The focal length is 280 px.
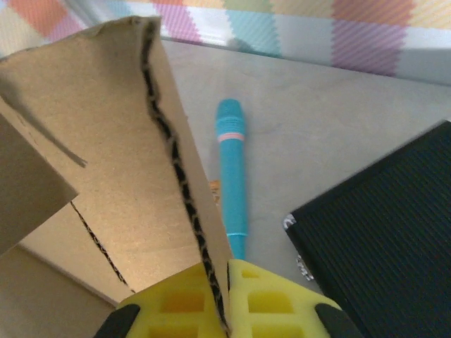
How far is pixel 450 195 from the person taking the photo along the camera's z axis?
0.794ft

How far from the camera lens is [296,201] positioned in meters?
0.35

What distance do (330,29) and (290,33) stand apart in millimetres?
63

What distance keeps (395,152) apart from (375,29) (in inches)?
6.67

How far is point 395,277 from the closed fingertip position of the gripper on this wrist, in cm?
20.8

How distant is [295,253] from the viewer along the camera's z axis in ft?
1.08

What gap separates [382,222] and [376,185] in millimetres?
37

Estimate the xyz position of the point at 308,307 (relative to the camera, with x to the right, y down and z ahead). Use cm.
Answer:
(1.9, 3.1, 6.2)

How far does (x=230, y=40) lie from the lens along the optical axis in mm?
503

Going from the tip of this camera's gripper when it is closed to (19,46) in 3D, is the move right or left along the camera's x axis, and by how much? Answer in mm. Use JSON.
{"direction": "left", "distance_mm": 451}

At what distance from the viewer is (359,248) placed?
0.820 feet

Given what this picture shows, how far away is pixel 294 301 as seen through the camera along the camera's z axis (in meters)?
0.07

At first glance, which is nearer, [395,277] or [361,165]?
[395,277]

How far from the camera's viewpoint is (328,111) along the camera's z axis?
393mm

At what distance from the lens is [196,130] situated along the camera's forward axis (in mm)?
462

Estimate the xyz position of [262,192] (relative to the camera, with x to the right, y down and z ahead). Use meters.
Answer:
(0.055, 0.031, 0.376)

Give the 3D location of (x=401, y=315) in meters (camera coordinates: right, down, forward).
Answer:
(0.144, 0.117, 0.220)

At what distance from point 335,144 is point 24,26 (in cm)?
69.1

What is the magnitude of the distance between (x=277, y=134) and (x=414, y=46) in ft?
0.64

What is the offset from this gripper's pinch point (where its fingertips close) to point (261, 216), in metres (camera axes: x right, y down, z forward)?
(0.049, 0.026, 0.270)

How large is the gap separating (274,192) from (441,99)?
0.24m

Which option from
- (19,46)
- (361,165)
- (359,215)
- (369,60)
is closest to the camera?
(359,215)

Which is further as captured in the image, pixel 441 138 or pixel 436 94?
pixel 436 94

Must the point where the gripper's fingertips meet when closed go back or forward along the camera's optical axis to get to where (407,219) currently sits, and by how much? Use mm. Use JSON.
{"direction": "forward", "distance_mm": 153}

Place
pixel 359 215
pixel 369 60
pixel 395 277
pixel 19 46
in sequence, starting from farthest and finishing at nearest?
1. pixel 19 46
2. pixel 369 60
3. pixel 359 215
4. pixel 395 277

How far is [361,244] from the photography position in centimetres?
25.0

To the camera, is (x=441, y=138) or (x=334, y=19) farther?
(x=334, y=19)
